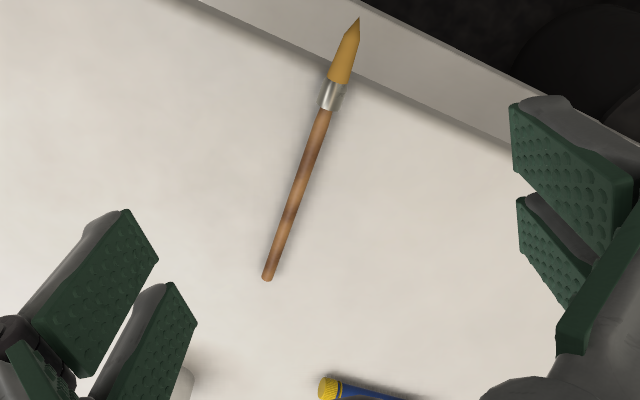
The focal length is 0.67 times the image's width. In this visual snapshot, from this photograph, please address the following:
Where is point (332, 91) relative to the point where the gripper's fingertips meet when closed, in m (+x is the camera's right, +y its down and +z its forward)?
(0.004, -0.075, 0.125)

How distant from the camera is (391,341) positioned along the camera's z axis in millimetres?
423

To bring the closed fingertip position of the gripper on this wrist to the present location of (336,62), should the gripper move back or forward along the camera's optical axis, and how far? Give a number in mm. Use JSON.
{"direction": "forward", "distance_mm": 119}

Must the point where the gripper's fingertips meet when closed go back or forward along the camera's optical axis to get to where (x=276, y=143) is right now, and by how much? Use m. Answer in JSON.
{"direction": "forward", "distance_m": 0.164}

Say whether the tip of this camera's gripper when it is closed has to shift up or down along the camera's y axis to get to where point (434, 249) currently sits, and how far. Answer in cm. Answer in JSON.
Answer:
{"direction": "down", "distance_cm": 3.1}

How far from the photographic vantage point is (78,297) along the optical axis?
103mm

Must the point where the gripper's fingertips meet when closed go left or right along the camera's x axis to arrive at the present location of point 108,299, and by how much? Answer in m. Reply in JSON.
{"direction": "left", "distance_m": 0.059}

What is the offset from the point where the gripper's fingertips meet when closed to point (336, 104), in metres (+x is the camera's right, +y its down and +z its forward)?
(0.007, -0.068, 0.131)

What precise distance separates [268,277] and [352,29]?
0.207 metres

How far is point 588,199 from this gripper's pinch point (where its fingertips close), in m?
0.071

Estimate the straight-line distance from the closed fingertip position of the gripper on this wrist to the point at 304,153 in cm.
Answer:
16.3

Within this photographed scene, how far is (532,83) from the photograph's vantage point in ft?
3.305

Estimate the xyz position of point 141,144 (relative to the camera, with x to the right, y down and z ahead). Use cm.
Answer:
(-12.4, -3.9, 30.1)

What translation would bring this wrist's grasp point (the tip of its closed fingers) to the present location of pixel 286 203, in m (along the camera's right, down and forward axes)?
(-0.028, -0.006, 0.184)

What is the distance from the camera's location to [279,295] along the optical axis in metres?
0.387

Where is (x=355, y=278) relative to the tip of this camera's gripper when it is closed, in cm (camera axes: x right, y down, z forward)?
(2.7, 5.9, 23.8)

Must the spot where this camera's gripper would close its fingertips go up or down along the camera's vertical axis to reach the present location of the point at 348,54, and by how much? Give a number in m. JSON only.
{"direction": "up", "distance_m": 0.093}

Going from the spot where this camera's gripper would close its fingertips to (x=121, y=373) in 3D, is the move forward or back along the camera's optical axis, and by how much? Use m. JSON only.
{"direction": "back", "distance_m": 0.021}
